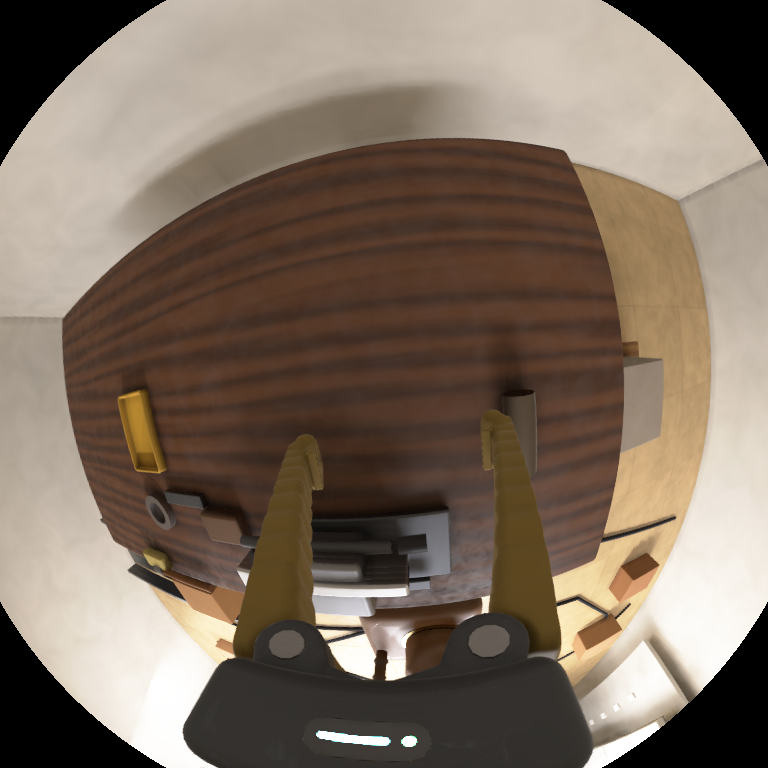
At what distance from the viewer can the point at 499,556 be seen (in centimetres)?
6.6

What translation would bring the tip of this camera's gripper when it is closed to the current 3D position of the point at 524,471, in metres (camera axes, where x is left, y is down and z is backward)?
(-0.055, -0.011, 0.114)

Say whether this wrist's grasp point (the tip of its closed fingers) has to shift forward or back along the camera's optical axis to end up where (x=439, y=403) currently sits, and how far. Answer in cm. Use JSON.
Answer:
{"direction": "forward", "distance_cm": 13.8}

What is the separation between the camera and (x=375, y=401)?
0.372 m

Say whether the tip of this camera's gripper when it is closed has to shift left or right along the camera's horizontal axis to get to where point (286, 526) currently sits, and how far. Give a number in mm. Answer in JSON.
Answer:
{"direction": "left", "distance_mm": 56}

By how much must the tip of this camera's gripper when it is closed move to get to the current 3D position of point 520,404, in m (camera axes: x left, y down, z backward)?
(-0.162, -0.027, -0.085)

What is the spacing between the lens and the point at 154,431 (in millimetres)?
407

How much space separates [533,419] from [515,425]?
0.027 m

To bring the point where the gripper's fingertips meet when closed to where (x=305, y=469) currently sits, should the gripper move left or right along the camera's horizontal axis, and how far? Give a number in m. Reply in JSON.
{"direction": "left", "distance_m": 0.070}

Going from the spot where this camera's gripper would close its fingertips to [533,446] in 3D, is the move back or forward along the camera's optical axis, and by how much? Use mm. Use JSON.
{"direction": "forward", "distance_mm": 90}

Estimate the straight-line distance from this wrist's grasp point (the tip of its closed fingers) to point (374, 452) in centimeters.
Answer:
16.3

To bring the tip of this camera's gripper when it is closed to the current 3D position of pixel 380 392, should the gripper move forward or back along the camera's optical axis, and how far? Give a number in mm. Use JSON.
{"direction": "forward", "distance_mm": 143}

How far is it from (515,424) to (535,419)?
33mm

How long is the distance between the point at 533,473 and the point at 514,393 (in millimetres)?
119

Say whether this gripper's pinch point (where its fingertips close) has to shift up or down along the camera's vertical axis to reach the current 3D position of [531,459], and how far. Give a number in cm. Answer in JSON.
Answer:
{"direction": "down", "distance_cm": 5.1}

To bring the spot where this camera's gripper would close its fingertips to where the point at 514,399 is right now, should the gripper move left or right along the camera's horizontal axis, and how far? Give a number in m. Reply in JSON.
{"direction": "right", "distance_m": 0.154}

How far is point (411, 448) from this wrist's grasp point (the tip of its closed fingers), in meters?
0.156

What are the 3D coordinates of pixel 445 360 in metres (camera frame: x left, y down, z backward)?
(-0.084, -0.032, -0.358)

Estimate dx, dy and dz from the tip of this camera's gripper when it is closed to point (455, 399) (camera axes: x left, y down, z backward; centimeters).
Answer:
(-8.6, -3.2, -13.6)

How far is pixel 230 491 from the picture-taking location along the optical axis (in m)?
0.412
